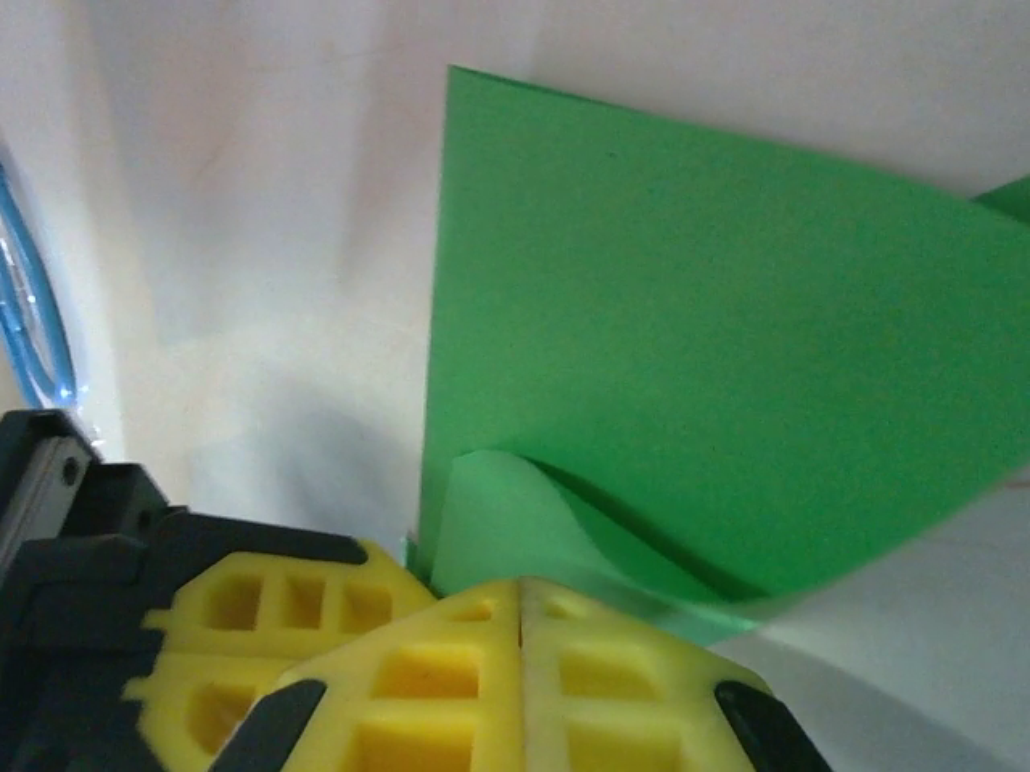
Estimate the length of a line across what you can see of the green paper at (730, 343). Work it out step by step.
True span ≈ 6.0 cm
Edges: (701, 603), (754, 141)
Span in pixels = √((754 - 701)² + (603 - 141)²) = 465 px
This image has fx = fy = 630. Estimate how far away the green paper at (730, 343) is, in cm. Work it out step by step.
Distance = focal length · true span / span in pixels = 630 · 6.0 / 465 = 8.1 cm
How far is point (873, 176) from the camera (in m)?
0.061
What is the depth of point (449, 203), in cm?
10.5
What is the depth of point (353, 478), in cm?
15.7
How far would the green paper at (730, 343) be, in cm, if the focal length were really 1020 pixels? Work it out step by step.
Distance = focal length · true span / span in pixels = 1020 · 6.0 / 465 = 13.2 cm
